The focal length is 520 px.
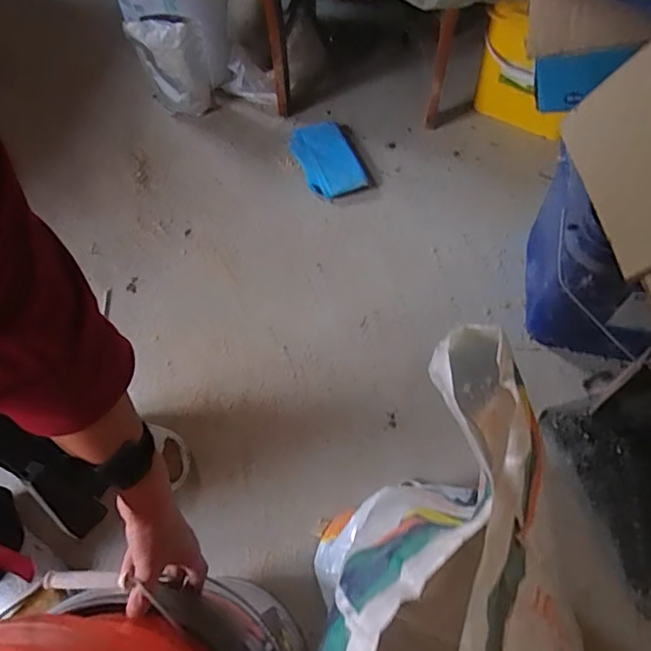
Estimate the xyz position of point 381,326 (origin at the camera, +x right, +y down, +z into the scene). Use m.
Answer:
(0.113, 0.001, 1.063)

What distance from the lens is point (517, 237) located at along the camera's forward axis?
1.124 meters

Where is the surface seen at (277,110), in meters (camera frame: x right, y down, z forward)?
(-0.134, -0.595, 1.397)

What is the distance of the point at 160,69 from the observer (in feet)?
4.307

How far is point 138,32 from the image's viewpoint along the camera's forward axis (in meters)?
1.261

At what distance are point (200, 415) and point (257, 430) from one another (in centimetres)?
11.4

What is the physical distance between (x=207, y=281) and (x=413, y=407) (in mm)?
515

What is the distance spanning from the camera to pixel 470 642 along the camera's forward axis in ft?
1.066

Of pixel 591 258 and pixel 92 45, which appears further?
pixel 92 45

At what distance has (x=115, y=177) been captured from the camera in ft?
4.293

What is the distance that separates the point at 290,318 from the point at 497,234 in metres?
0.496

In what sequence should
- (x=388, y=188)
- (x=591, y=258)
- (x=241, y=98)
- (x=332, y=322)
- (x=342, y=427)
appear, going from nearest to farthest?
(x=591, y=258) → (x=342, y=427) → (x=332, y=322) → (x=388, y=188) → (x=241, y=98)

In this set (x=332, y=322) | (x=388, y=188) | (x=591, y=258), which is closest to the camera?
(x=591, y=258)

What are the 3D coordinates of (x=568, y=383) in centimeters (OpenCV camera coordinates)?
(45.0, 10.7, 98.8)

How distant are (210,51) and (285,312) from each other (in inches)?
30.82

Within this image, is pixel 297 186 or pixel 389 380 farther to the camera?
pixel 297 186

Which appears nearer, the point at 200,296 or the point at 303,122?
the point at 200,296

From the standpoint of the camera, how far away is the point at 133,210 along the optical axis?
124.4 cm

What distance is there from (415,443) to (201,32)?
1130 millimetres

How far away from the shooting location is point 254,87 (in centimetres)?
138.7

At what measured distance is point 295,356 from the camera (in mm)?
1038

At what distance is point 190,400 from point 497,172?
2.874ft

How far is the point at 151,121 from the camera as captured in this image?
1410 millimetres
